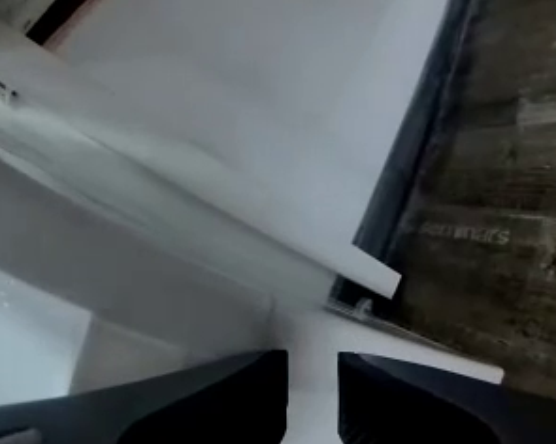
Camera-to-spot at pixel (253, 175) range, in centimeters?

Around 42.0 cm

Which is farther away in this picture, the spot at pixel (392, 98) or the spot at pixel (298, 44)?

The spot at pixel (392, 98)

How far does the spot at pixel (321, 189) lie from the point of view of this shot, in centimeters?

Around 47.2 cm

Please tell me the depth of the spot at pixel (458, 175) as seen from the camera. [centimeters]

Around 47.4 cm

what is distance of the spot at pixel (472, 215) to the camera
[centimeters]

Around 42.2 cm

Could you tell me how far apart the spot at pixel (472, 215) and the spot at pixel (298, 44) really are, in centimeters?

Around 41.9 cm

